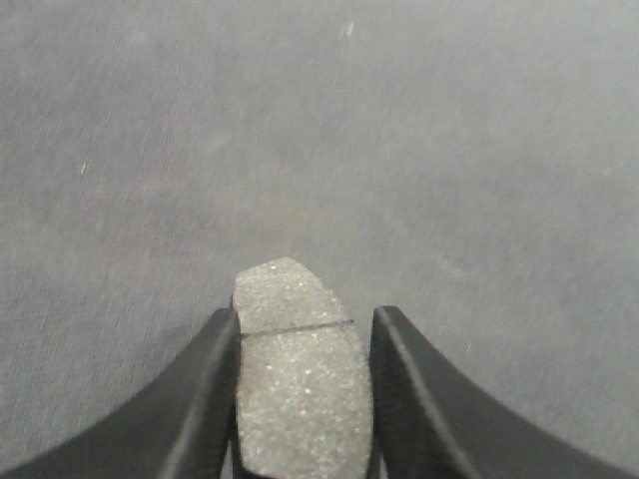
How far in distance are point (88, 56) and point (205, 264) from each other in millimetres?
120

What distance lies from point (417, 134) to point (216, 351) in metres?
0.219

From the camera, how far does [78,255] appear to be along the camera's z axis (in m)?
0.199

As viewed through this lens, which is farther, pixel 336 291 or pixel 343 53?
pixel 343 53

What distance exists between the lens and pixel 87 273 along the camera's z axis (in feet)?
0.645

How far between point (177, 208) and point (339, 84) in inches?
4.86

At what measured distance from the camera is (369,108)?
28.3 centimetres

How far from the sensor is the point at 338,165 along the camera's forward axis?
0.258m

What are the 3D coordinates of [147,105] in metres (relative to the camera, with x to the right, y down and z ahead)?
(-0.077, -0.054, 0.239)

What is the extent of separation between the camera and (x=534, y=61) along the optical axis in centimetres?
35.2

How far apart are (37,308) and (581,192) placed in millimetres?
298

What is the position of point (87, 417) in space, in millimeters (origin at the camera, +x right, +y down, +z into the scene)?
(-78, 71, 177)

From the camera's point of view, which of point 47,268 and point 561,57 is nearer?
point 47,268

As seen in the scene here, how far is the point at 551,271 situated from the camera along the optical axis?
270 mm

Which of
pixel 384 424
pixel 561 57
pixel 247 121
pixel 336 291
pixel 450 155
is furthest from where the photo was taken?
pixel 561 57

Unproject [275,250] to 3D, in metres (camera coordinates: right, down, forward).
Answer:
(-0.015, 0.015, 0.225)

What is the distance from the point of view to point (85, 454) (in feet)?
0.232

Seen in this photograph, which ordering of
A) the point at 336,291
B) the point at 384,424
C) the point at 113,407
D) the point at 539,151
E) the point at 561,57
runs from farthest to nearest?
1. the point at 561,57
2. the point at 539,151
3. the point at 336,291
4. the point at 113,407
5. the point at 384,424

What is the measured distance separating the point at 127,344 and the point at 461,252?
0.546ft

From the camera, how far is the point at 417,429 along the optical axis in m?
0.079

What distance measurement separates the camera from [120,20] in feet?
0.843

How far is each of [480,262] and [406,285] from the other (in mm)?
47

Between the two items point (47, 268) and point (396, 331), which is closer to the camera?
point (396, 331)
